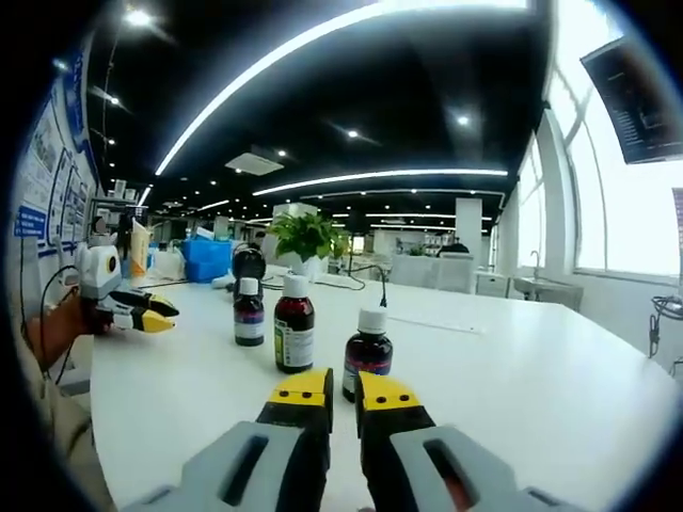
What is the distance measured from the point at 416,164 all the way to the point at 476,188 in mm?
1637

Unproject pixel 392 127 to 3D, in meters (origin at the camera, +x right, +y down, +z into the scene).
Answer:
(0.599, -2.019, 2.897)

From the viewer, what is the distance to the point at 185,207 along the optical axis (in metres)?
5.09

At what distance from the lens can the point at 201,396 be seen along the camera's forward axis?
0.16 m

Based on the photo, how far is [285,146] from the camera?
3.58 meters

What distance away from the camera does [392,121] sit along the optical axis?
8.984 ft

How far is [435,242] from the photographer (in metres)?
4.78

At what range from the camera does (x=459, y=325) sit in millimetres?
472

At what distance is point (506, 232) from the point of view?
4313 millimetres

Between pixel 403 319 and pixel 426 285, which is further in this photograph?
pixel 426 285

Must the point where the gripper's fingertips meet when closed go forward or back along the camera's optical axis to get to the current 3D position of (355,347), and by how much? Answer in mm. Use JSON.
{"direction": "forward", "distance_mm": 74}

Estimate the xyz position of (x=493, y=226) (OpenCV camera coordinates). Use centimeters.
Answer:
(369.8, -94.5, 502.4)

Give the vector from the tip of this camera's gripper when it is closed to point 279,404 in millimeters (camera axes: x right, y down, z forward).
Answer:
(-39, -2, -58)

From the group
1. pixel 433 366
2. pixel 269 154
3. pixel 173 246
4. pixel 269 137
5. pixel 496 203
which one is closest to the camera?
pixel 433 366

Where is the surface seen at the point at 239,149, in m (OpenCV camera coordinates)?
(-2.180, -2.193, 3.592)

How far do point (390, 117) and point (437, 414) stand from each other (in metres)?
3.36

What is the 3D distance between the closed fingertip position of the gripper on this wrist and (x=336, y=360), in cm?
18.9

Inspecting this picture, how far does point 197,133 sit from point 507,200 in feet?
21.64

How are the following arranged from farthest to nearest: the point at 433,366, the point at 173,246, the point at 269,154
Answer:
the point at 269,154
the point at 173,246
the point at 433,366

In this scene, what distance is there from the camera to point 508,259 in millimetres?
3967

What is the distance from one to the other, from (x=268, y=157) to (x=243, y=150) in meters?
0.55

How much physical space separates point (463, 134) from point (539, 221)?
168.5 centimetres

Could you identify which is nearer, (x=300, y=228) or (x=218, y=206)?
(x=300, y=228)

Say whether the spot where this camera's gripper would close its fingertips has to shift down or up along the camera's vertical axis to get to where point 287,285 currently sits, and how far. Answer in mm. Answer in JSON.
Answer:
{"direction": "up", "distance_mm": 30}

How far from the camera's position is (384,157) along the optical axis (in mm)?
3772

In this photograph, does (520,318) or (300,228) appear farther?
(300,228)
